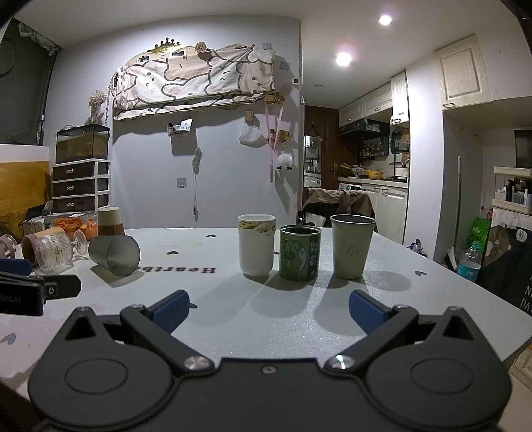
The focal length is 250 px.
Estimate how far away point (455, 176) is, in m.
1.421
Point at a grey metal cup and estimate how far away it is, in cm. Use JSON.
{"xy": [117, 254], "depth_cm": 37.6}
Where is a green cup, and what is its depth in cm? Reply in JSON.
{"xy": [300, 240], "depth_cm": 39.9}
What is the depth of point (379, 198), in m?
2.377
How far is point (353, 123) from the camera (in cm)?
292.9
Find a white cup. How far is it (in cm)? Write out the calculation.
Pixel: (255, 228)
Edge pixels: (257, 214), (257, 276)
Size in the image = 276 - 214 = 62 px
Actual size ≈ 10.8 cm
Depth = focal length × actual size / size in the image = 250 × 10.8 / 62 = 43.5 cm
